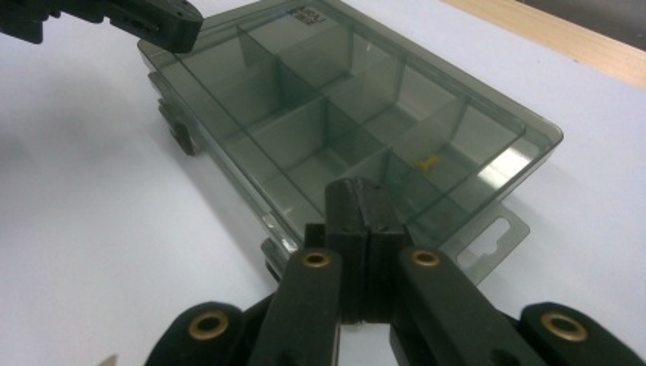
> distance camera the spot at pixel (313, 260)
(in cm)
7.2 cm, roughly.
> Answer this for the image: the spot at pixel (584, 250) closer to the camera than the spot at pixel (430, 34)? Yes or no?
yes
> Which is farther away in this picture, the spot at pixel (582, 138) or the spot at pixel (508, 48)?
Farther: the spot at pixel (508, 48)
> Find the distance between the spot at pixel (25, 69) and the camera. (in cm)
26.5 cm from the camera.
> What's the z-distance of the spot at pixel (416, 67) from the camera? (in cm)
Somewhere near 21.2 cm.
